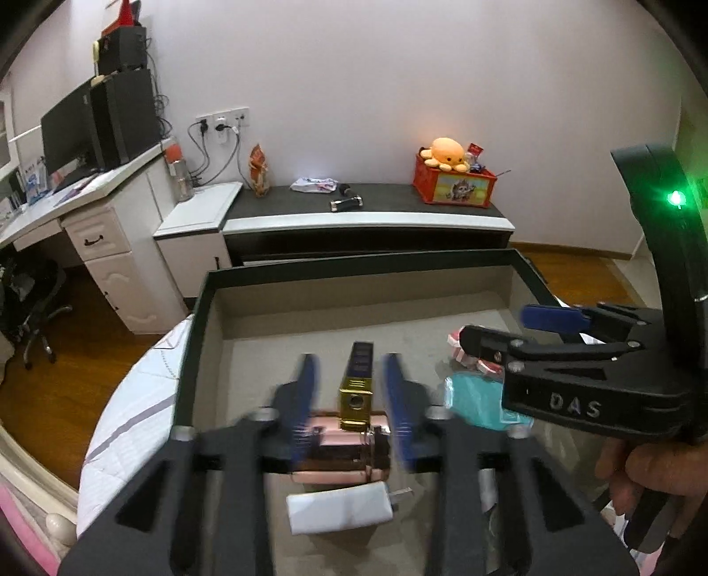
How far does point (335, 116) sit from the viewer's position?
3.200ft

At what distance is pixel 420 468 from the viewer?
0.066 meters

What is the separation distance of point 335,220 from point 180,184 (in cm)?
71.6

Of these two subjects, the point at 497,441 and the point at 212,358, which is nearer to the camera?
the point at 497,441

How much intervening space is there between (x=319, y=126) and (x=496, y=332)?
1.148 meters

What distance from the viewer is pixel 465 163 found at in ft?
3.209

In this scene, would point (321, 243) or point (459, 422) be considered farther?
point (321, 243)

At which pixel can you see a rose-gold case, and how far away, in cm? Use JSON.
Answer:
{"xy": [341, 452], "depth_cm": 11.7}

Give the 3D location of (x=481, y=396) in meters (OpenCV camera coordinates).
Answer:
(0.083, 0.065, 0.146)

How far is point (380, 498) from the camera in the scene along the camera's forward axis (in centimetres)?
10.4

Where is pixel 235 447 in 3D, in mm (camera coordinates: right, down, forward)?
(-31, 43, 62)

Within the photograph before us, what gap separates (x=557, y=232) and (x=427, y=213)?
1.273 m

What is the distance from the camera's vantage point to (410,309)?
0.239 meters

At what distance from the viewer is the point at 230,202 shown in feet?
3.232

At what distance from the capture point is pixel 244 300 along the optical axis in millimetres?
212

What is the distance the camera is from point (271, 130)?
98.2 cm

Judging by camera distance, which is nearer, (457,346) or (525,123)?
(457,346)

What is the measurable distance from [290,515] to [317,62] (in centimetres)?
123.9
